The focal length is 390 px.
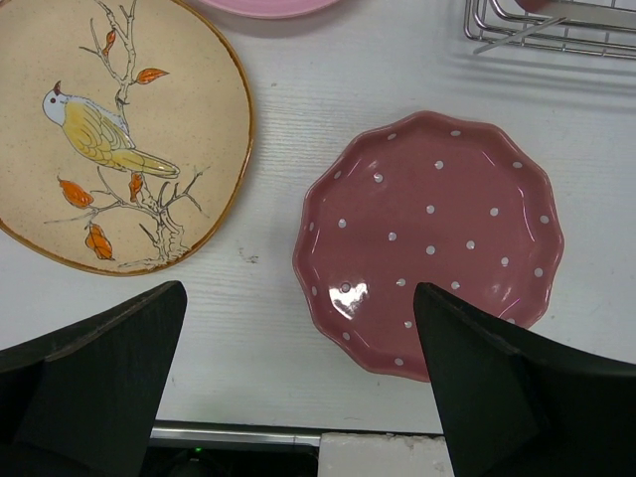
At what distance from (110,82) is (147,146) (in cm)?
4.9

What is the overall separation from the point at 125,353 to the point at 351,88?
24.3 centimetres

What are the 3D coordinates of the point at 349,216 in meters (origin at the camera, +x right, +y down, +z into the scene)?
(0.026, -0.021, 0.287)

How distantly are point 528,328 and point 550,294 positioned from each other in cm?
3.0

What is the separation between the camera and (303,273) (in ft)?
0.920

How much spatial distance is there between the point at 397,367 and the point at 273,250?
0.128 metres

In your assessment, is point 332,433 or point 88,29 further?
point 332,433

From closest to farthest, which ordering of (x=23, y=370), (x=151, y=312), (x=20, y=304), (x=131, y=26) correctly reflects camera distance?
(x=23, y=370) < (x=151, y=312) < (x=131, y=26) < (x=20, y=304)

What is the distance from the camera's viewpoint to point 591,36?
28.3cm

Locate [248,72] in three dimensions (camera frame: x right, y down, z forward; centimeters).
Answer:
(-4.7, -12.5, 27.9)

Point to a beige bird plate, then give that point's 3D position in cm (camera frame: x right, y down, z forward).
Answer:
[109,129], at (-14.4, -8.1, 27.1)

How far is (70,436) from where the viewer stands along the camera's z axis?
0.261 ft

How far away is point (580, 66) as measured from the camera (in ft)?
0.940

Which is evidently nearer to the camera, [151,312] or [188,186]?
[151,312]

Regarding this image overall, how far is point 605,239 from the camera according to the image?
304 millimetres

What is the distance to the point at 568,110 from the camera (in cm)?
29.1

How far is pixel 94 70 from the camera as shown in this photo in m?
0.266

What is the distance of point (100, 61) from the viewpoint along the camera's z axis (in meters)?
0.265
